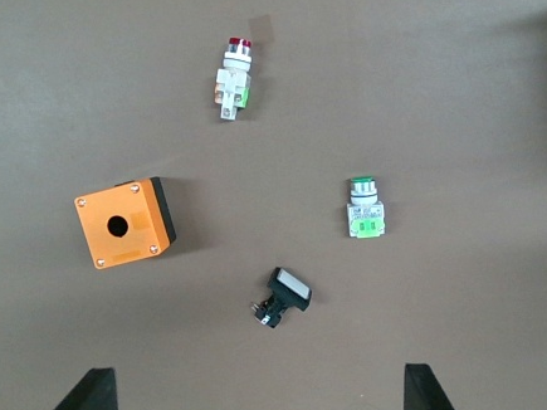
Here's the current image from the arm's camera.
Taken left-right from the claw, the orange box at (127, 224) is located 16 centimetres to the left.
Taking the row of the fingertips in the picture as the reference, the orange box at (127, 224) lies above it.
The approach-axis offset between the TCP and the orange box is 34 centimetres.
